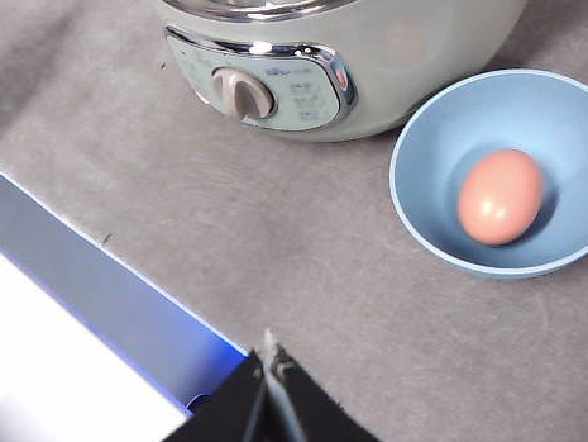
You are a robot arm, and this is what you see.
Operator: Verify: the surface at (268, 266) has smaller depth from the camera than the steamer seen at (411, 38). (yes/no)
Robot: no
